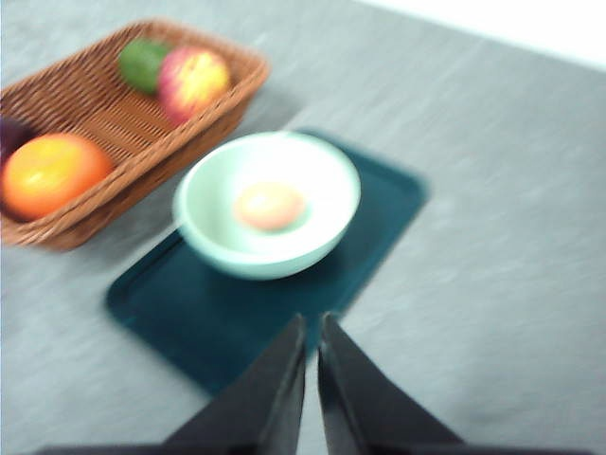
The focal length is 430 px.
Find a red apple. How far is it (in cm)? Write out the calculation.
Pixel: (194, 75)
Opposite edges: (159, 101), (219, 56)
Size in the image = sqrt((219 - 159)^2 + (101 - 56)^2) = 75 px
True size: about 7.4 cm
Distance from the camera = focal length * true size / size in the image = 430 * 7.4 / 75 = 42.4 cm
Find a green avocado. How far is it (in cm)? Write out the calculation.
Pixel: (142, 56)
Opposite edges: (133, 86), (148, 39)
Size in the image = sqrt((148 - 133)^2 + (86 - 39)^2) = 49 px
True size: about 5.2 cm
Distance from the camera = focal length * true size / size in the image = 430 * 5.2 / 49 = 45.6 cm
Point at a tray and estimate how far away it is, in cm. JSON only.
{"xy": [80, 97], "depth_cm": 45.2}
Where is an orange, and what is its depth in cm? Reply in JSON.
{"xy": [58, 166], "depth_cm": 33.0}
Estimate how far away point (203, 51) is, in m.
0.42
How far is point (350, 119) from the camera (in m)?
0.48
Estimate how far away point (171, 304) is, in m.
0.33
